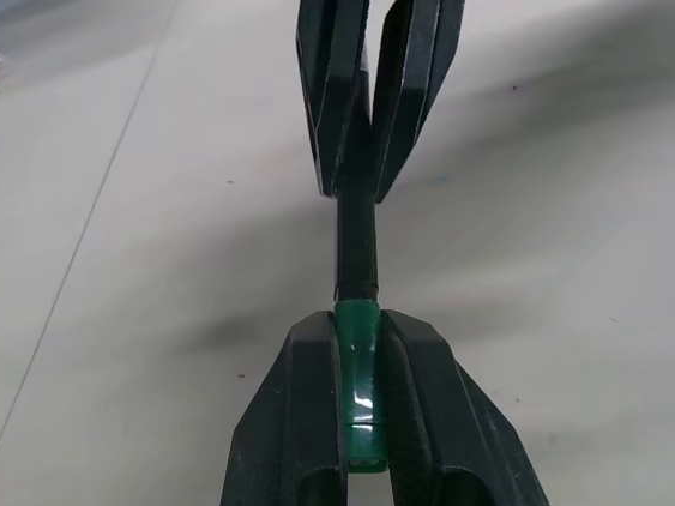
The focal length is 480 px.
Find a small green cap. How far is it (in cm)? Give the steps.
Pixel: (359, 387)
Endpoints: (356, 299), (363, 472)
Size in the image = √((363 − 356)² + (472 − 299)²) = 173 px
Physical size ≈ 3.3 cm
Depth = focal length × physical size ÷ size in the image = 480 × 3.3 ÷ 173 = 9.2 cm
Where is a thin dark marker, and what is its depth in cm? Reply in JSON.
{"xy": [356, 246], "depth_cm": 10.4}
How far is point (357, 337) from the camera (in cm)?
9.3
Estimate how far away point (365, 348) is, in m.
0.09
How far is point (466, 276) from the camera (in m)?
0.19
